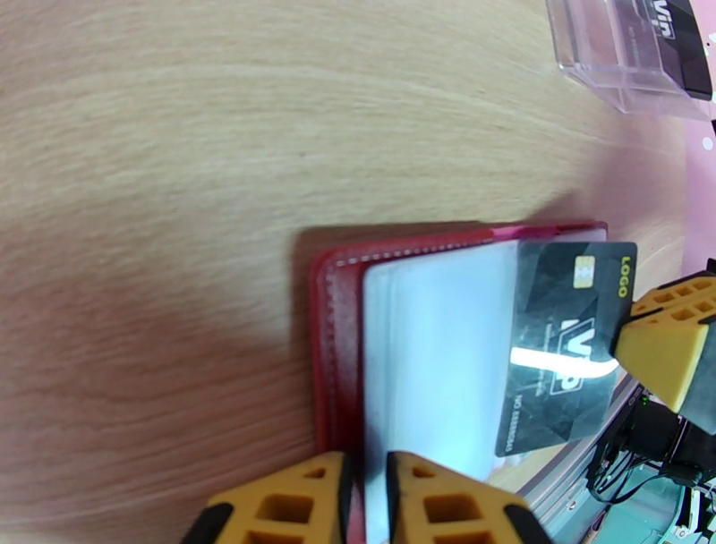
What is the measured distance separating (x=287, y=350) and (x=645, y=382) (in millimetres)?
128

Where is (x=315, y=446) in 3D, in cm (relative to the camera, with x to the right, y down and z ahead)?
(-1.2, 4.3, 9.0)

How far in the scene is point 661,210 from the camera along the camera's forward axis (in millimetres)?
261

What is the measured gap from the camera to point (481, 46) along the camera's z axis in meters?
0.095

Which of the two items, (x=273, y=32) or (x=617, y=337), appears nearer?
(x=273, y=32)

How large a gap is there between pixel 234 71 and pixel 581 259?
116 millimetres

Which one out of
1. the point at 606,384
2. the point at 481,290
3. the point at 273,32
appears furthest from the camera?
the point at 606,384

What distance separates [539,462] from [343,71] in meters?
0.216

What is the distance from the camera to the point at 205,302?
6.8 centimetres

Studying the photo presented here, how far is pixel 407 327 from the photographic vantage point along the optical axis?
3.52 inches

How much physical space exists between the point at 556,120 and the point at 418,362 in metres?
0.108

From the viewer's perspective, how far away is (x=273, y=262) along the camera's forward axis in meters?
0.075

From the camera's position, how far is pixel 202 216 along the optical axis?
0.065m

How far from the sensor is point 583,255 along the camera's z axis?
4.39 inches

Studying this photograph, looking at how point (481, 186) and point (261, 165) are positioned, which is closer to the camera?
point (261, 165)

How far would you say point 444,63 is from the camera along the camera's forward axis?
88mm

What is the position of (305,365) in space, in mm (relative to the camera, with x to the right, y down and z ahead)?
(-12, 19, 84)

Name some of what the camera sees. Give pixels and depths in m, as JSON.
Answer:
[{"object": "thin black credit card", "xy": [565, 341], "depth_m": 0.118}]
